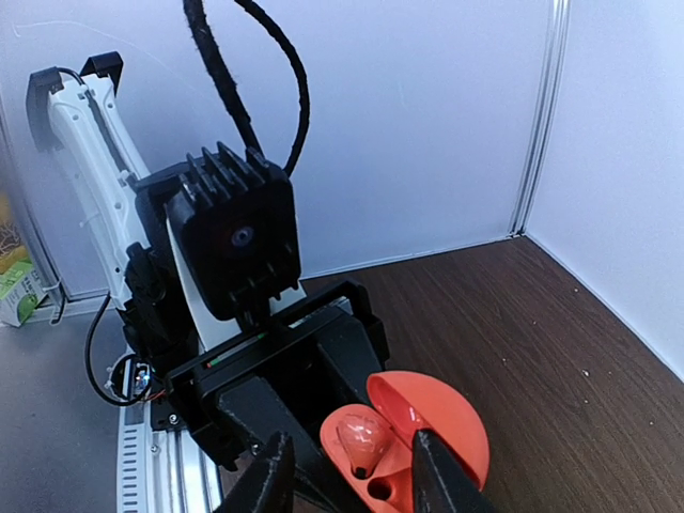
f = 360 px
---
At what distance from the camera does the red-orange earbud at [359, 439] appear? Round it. 9 cm, roughly.
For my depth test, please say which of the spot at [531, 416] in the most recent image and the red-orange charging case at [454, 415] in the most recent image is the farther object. The spot at [531, 416] in the most recent image, I'd say.
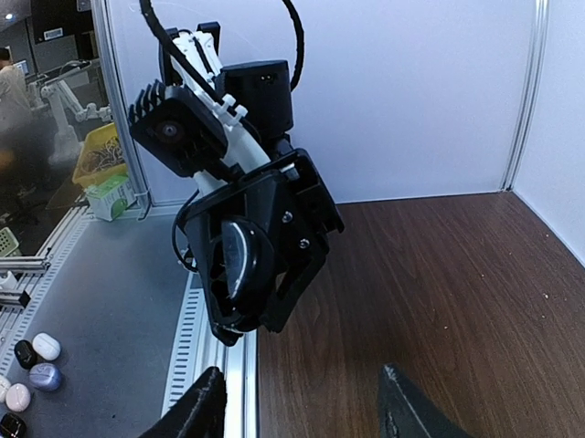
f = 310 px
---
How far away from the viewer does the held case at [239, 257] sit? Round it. I'd say 13 cm.
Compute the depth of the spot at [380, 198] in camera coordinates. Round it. Roughly 79 cm from the viewpoint.
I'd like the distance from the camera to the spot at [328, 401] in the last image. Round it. The depth is 35 cm.
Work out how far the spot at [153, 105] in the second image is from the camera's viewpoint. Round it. I'd say 13 cm.
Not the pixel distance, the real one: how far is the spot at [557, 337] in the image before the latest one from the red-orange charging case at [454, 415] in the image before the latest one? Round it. Best guess: 54 cm.
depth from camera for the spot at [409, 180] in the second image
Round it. I'd estimate 77 cm.
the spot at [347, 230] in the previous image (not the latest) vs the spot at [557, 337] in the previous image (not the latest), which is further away The spot at [347, 230] in the previous image (not the latest) is the more distant one.
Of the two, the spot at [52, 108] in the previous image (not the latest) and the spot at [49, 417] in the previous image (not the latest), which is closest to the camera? Looks like the spot at [52, 108] in the previous image (not the latest).
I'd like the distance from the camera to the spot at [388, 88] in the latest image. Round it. Around 63 cm.
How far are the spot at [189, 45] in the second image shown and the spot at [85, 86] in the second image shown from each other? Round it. About 90 cm.
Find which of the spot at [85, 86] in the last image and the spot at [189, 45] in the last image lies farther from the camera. The spot at [85, 86] in the last image, I'd say.
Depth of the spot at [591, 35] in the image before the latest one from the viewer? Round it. Somewhere near 50 cm.
